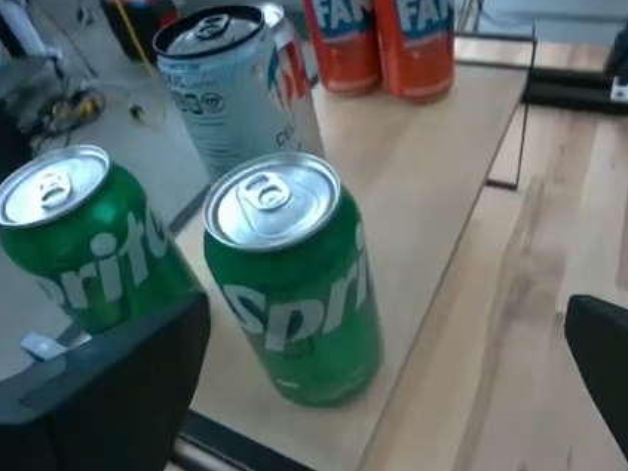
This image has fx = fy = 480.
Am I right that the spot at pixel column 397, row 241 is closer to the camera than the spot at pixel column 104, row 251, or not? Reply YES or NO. NO.
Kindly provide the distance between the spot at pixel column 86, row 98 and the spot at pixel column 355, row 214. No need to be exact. About 300 centimetres.
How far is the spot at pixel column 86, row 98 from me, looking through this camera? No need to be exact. About 278 centimetres.
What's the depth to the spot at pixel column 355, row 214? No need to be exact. About 19 centimetres.
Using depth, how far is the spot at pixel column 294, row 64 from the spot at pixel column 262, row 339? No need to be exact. About 20 centimetres.
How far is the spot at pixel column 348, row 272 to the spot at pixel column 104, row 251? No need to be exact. About 11 centimetres.
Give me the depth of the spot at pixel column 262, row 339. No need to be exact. About 20 centimetres.
